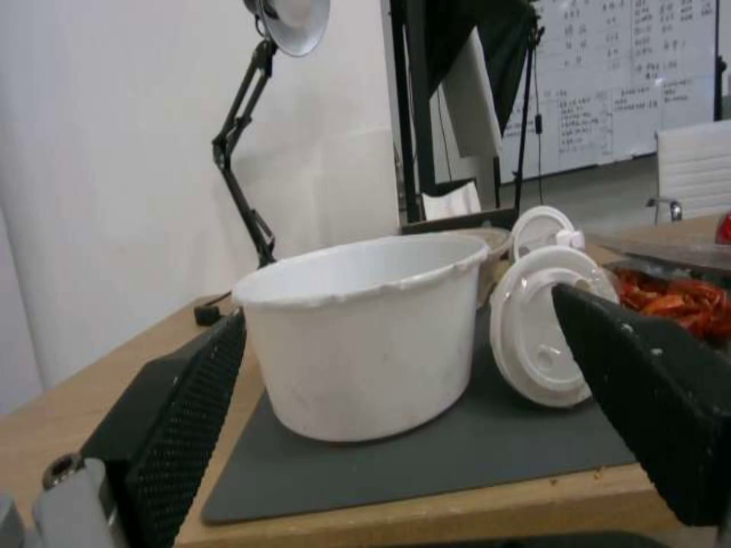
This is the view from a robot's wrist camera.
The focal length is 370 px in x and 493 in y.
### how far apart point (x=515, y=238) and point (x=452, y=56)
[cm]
~79.7cm

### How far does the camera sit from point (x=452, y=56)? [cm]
~114.0cm

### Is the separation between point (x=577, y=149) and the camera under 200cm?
no

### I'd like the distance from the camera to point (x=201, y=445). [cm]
~9.0cm

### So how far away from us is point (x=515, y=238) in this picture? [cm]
~50.2cm

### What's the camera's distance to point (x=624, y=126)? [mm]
~2515mm

